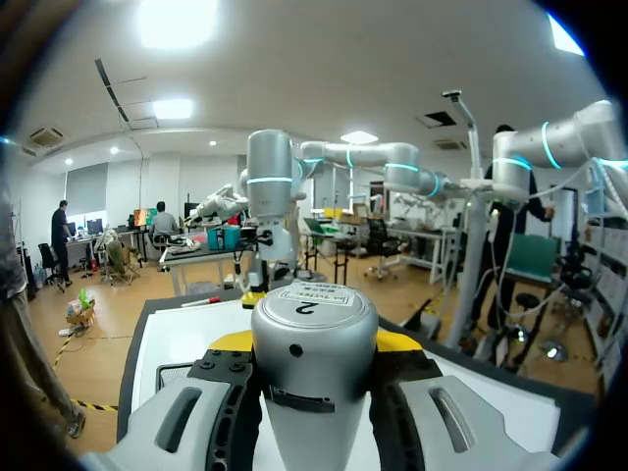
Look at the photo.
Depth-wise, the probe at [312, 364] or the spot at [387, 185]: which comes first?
The probe at [312, 364]
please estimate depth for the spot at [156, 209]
333.6 cm
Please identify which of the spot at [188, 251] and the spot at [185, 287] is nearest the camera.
The spot at [188, 251]
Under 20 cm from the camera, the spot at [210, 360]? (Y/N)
Y
